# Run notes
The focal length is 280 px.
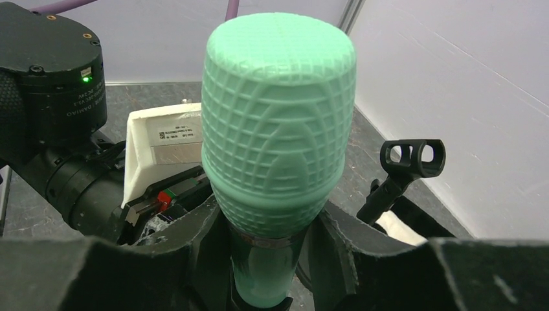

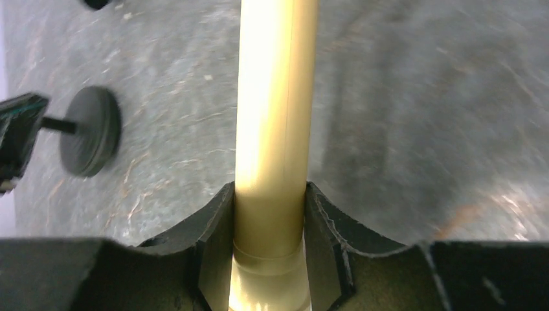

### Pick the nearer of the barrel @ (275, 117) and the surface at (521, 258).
the surface at (521, 258)

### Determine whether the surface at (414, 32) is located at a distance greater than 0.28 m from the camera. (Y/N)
N

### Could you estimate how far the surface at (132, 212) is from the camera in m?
approximately 0.308 m

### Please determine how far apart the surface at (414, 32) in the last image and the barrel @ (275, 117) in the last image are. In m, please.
approximately 0.091 m

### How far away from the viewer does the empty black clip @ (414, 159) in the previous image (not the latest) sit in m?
approximately 0.255 m

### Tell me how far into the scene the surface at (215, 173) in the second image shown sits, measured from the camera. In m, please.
approximately 0.230 m

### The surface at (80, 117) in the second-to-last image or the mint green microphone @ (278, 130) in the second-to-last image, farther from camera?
the surface at (80, 117) in the second-to-last image

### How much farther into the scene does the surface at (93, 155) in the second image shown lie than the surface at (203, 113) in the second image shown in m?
approximately 0.087 m

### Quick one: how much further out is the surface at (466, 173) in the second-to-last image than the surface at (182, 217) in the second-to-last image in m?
approximately 0.464 m

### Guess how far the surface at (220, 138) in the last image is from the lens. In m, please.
approximately 0.227 m

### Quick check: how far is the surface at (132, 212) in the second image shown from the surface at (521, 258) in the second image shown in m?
approximately 0.335 m

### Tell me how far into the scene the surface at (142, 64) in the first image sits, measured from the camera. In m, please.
approximately 0.628 m

